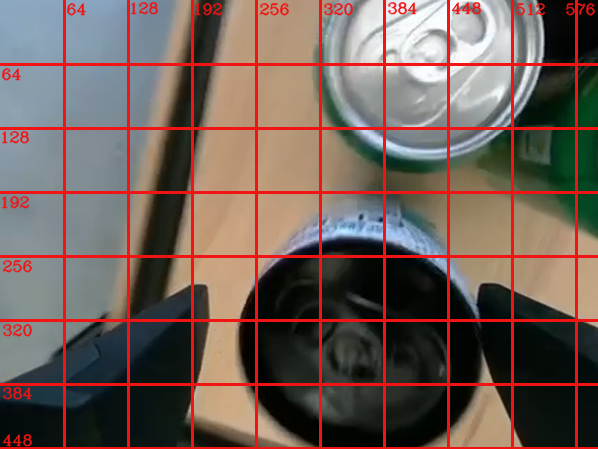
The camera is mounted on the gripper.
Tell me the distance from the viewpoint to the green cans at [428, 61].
116 mm.
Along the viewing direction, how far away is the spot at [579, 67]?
133 mm.
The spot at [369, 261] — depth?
98 mm.
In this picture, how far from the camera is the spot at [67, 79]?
1173 mm.
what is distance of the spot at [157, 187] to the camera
287 mm.
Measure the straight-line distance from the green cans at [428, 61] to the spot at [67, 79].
1281 mm.
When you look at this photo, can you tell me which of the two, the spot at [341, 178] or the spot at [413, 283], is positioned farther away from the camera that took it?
The spot at [341, 178].
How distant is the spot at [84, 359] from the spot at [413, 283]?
65 mm.
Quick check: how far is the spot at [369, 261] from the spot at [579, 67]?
93 mm.
